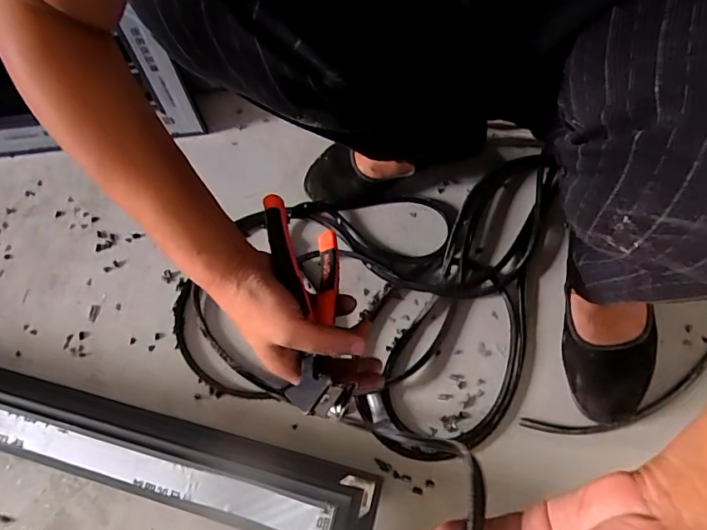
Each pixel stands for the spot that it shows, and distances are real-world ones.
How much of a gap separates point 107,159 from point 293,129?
40.5 centimetres

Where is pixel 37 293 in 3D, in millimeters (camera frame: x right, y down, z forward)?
(-411, 37, 618)

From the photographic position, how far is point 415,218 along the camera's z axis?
0.62 meters

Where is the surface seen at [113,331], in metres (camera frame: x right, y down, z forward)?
(-0.299, 0.083, 0.594)

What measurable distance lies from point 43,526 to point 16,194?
45.8 cm

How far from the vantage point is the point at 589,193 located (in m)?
0.23

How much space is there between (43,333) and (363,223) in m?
0.43

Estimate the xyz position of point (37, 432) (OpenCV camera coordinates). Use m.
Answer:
(-0.302, 0.161, 0.455)

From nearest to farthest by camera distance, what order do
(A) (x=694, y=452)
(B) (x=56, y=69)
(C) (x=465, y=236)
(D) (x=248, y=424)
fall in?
1. (A) (x=694, y=452)
2. (B) (x=56, y=69)
3. (D) (x=248, y=424)
4. (C) (x=465, y=236)

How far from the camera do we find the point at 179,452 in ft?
1.44

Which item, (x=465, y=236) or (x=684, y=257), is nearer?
(x=684, y=257)

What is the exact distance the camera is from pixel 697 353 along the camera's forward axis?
0.54 metres

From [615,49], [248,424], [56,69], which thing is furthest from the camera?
[248,424]

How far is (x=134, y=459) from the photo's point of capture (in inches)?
17.09

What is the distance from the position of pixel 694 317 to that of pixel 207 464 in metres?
0.55

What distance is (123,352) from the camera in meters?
0.58

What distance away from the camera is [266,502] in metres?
0.41

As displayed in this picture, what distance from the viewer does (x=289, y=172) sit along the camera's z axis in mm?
676

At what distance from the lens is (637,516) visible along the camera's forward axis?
23.2 cm

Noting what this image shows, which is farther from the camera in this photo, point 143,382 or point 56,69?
point 143,382

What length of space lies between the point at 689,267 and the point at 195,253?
285 millimetres

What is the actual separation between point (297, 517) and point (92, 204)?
1.682 feet

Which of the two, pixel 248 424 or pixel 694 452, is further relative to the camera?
pixel 248 424
